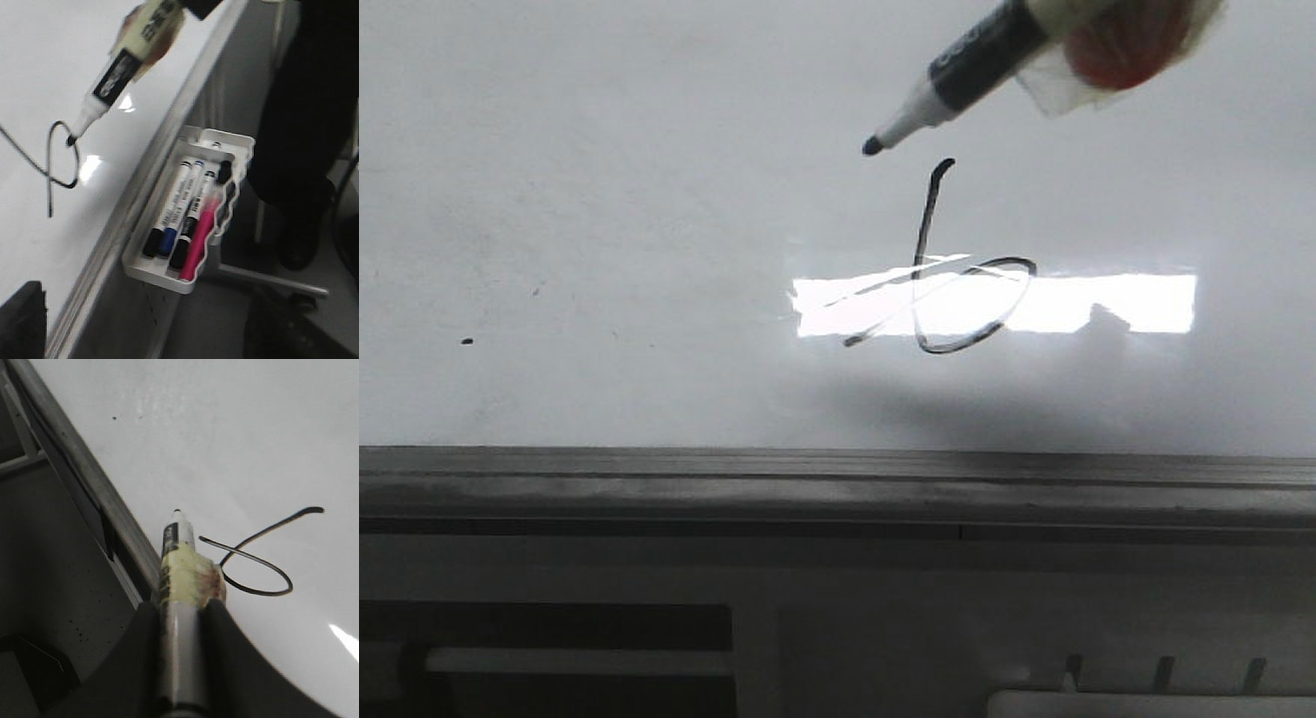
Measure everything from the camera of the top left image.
Align with the white tray at [155, 274]: left or right? Format: JSON
Answer:
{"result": "right"}
Determine if the end effector, advanced 22 centimetres along its pointing direction, would still be short of the white tray at [155, 274]. Format: JSON
Answer:
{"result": true}
